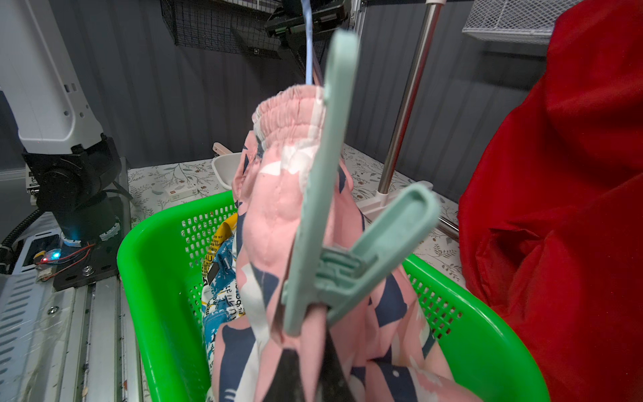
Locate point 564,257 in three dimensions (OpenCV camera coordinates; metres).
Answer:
(0.261, 0.057, 0.232)

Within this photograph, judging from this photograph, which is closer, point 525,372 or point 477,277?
point 525,372

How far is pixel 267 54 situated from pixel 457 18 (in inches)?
19.01

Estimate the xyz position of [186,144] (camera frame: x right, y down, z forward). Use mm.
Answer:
(-368, -145, 662)

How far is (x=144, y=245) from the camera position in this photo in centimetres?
25.0

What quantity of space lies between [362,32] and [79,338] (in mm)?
980

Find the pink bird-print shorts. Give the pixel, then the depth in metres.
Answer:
(278,208), 0.086 metres

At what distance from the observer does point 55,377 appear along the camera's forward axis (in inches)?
8.50

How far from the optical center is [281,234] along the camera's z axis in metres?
0.081

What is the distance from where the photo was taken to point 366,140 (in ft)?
2.827

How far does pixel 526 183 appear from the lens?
346mm

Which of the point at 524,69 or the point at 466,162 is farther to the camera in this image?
the point at 466,162

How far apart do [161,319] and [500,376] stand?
0.295 meters

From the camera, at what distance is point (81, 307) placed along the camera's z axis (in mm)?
273

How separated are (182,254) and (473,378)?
354mm

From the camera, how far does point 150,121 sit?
1.938 feet

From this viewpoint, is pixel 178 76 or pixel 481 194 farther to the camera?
pixel 178 76

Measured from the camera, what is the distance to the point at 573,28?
0.920 feet
